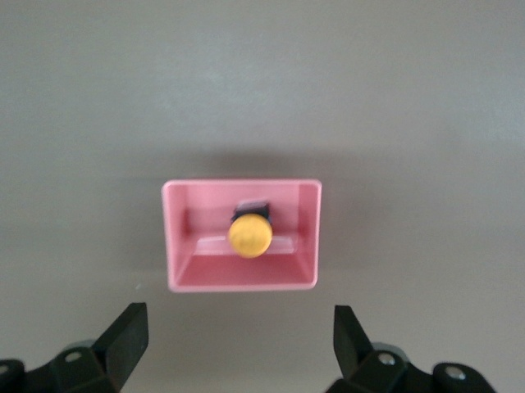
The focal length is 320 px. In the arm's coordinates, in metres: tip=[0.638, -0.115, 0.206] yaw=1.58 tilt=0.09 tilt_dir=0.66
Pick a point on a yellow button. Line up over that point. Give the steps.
Yellow button: pixel (250, 231)
Where the gripper would land: (243, 238)
Offset right in the image ~ 0.007 m
Offset up in the image ~ 0.007 m
Image right, in the arm's axes = (cos(yaw), sin(yaw)) = (cos(1.58), sin(1.58)) = (-0.009, 1.000)
Image up, in the arm's axes = (-sin(yaw), cos(yaw)) = (-1.000, -0.009)
Move = offset right * image right + offset up * image up = 0.007 * (-0.009, 1.000) + 0.007 * (-1.000, -0.009) = (-0.007, 0.007) m
Target = tip + move = (0.638, -0.115) + (-0.007, 0.007) = (0.631, -0.108) m
Distance to move = sqrt((-0.007)**2 + 0.007**2) = 0.010 m
Lined up before the move (within 0.02 m)? 0.010 < 0.02, so yes
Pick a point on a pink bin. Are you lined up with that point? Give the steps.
Pink bin: pixel (205, 264)
Where the gripper would land: (243, 238)
Offset right in the image ~ -0.043 m
Offset up in the image ~ -0.050 m
Image right, in the arm's axes = (cos(yaw), sin(yaw)) = (cos(1.58), sin(1.58)) = (-0.009, 1.000)
Image up, in the arm's axes = (-sin(yaw), cos(yaw)) = (-1.000, -0.009)
Move = offset right * image right + offset up * image up = -0.043 * (-0.009, 1.000) + (-0.050) * (-1.000, -0.009) = (0.050, -0.043) m
Target = tip + move = (0.638, -0.115) + (0.050, -0.043) = (0.688, -0.158) m
Distance to move = sqrt(0.050**2 + (-0.043)**2) = 0.066 m
Lined up (within 0.02 m)? 0.066 >= 0.02, so no
